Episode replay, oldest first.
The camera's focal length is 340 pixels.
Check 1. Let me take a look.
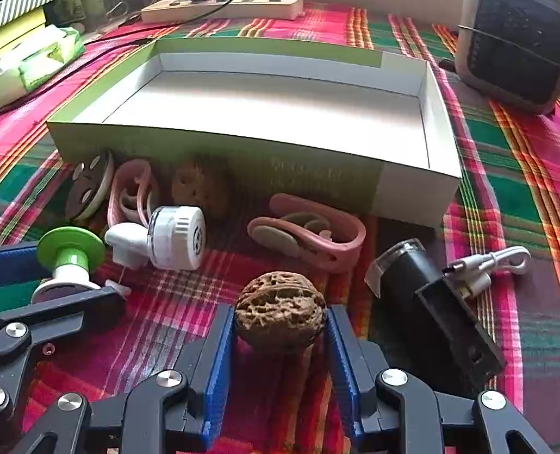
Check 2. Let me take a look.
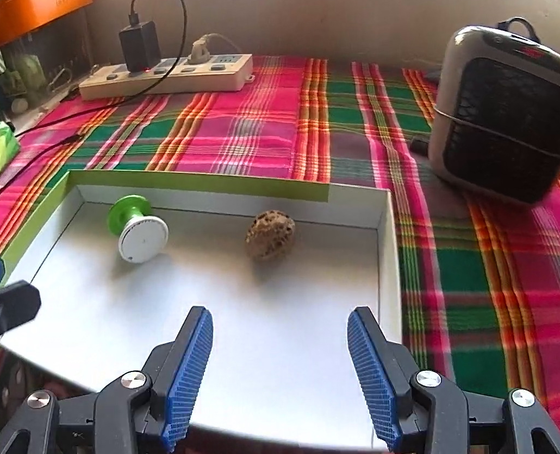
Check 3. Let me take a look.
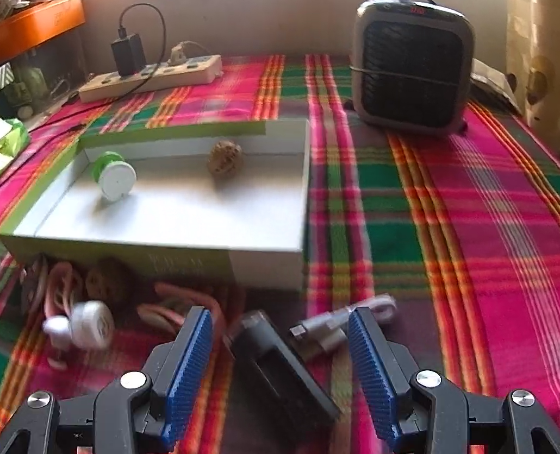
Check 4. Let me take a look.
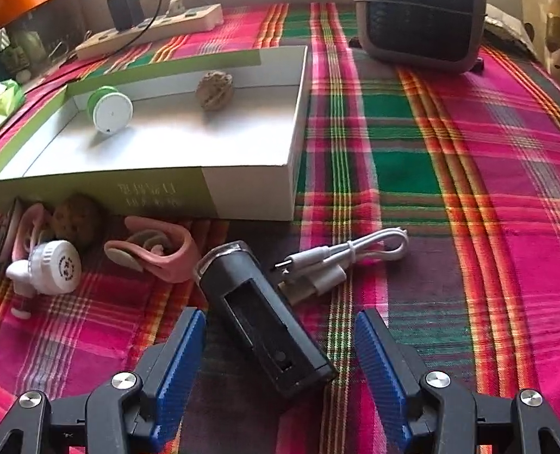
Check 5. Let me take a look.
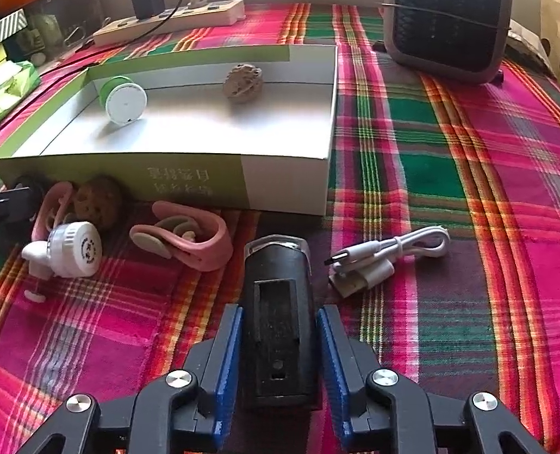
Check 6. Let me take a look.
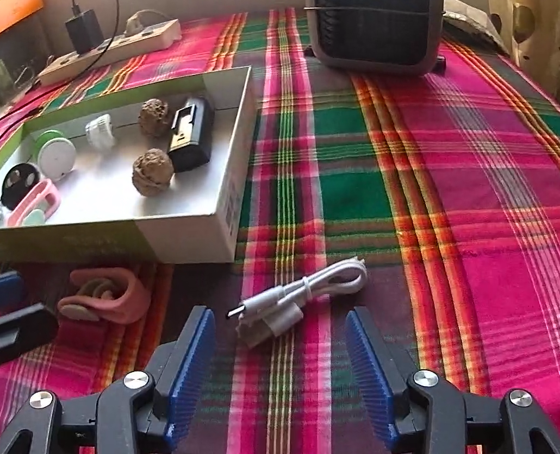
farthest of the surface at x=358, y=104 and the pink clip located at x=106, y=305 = The surface at x=358, y=104.
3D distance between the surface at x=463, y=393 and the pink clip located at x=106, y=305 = 14 cm.
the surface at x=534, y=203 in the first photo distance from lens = 17 cm.
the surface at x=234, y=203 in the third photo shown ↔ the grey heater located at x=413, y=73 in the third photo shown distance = 20 cm.
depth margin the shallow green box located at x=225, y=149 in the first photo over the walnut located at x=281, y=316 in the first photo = 5 cm.
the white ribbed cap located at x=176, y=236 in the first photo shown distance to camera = 13 cm.
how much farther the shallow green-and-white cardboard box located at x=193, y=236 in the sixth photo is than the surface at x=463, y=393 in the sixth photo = 7 cm.
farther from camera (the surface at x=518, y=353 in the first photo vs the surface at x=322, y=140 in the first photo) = The surface at x=322, y=140 in the first photo.
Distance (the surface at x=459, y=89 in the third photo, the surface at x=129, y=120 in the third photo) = 39 cm.
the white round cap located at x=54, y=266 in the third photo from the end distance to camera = 13 cm.
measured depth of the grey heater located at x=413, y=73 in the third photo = 27 cm.
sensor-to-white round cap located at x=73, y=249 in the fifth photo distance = 13 cm.
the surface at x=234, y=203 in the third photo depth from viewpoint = 25 cm.
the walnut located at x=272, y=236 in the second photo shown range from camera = 19 cm.
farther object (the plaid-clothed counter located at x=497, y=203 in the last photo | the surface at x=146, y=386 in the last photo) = The plaid-clothed counter located at x=497, y=203 in the last photo.
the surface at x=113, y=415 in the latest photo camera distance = 6 cm.
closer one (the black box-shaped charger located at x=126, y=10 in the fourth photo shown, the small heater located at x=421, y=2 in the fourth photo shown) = The small heater.
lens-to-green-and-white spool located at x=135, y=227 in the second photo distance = 19 cm.
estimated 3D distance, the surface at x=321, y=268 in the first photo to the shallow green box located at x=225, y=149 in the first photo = 7 cm.
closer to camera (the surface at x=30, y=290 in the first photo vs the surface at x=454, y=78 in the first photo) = The surface at x=30, y=290 in the first photo.
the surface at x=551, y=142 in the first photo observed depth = 23 cm.
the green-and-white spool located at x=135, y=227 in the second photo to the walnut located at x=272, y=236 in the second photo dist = 8 cm.
